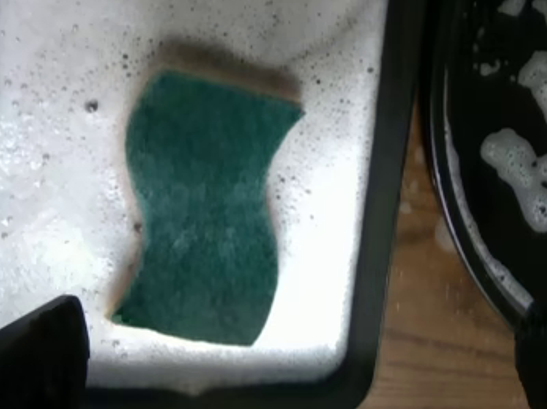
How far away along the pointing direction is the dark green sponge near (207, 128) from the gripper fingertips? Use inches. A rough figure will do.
5 in.
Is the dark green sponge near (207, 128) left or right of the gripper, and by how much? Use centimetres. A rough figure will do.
4 cm to the left.
